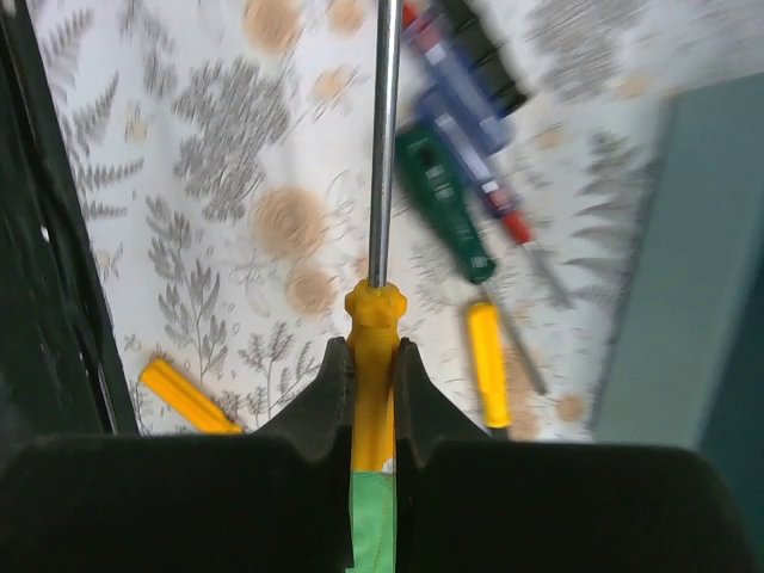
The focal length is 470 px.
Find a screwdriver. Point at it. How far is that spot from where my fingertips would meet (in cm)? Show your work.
Where the fingertips would meet: at (378, 352), depth ≈ 14.9 cm
Screwdriver: at (499, 202), depth ≈ 26.9 cm
Forward = object depth − fingertip depth = 26.9 − 14.9 = 12.0 cm
Right of the fingertips ≈ 6.9 cm
Down from the fingertips ≈ -7.0 cm
Straight-line distance = √(forward² + right² + down²) = √(12.0² + 6.9² + (-7.0)²) = 15.5 cm
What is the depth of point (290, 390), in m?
0.291
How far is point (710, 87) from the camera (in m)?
0.253
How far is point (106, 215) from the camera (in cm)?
25.2
